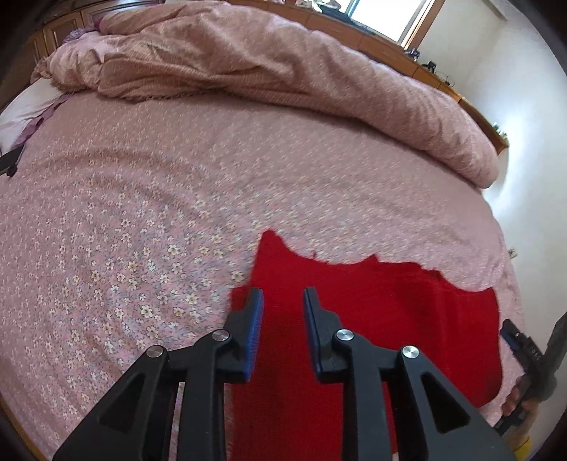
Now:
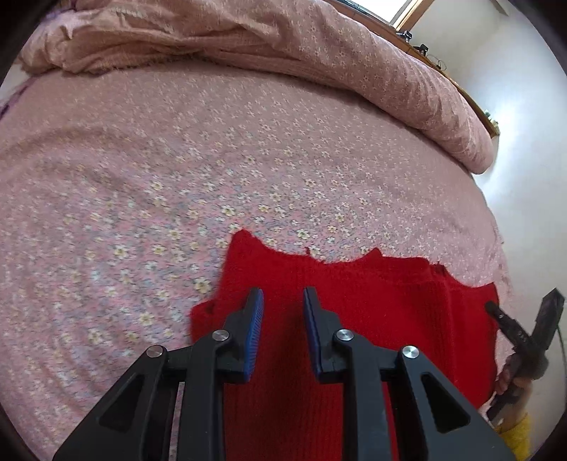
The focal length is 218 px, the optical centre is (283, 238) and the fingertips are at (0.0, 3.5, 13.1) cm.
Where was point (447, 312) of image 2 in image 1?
[439, 312]
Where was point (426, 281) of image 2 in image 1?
[420, 283]
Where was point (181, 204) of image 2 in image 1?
[221, 217]
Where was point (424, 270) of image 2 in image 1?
[416, 273]
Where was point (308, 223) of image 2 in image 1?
[318, 234]
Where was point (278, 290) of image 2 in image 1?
[286, 290]
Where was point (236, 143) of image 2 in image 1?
[261, 171]
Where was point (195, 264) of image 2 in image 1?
[232, 261]
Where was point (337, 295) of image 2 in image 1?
[338, 296]
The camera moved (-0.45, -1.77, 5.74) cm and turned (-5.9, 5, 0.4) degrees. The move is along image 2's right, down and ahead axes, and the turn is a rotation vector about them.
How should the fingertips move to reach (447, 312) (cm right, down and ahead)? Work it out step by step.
Same point in image 1: (439, 312)
Lens distortion: too large to triangulate
Depth by eye ≈ 15.6 cm
Right of the camera ≈ 15.7 cm
Down from the camera ≈ 7.0 cm
Offset = (right, down, depth) - fingertips = (15.7, 7.0, 15.6) - (0.0, 3.5, 13.1) = (15.7, 3.5, 2.5) cm
Is that point where the fingertips would close? no
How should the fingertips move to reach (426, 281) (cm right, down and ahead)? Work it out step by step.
Same point in image 1: (420, 283)
Lens distortion: too large to triangulate
Depth by eye ≈ 17.7 cm
Right of the camera ≈ 14.0 cm
Down from the camera ≈ 4.2 cm
Offset = (right, down, depth) - fingertips = (14.0, 4.2, 17.7) - (0.0, 3.5, 13.1) = (14.0, 0.7, 4.6) cm
Is that point where the fingertips would close? no
